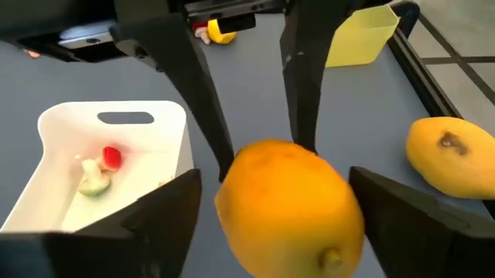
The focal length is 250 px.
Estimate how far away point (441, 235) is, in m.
0.06
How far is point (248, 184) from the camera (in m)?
0.10
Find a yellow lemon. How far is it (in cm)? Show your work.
Location: (448, 154)
Endpoints: (450, 116), (450, 195)
Size in pixels = 195 - 116 = 79 px
Physical size ~ 7.7 cm
Distance = focal length * physical size / size in pixels = 250 * 7.7 / 79 = 24.4 cm
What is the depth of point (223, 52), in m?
0.42
